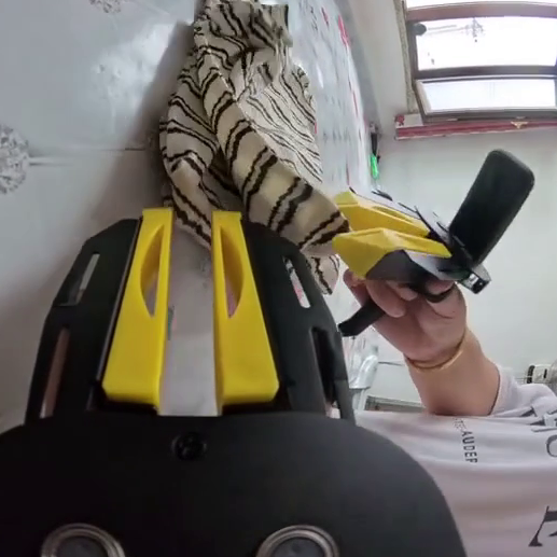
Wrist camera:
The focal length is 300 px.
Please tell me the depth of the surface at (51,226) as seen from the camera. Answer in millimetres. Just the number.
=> 121
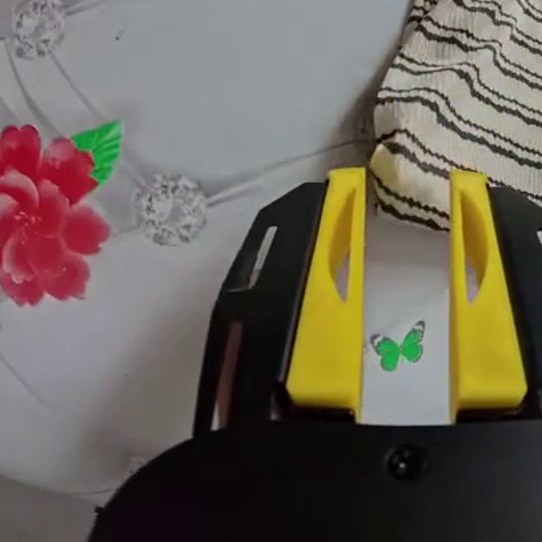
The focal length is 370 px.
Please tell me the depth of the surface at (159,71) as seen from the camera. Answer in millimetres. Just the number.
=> 167
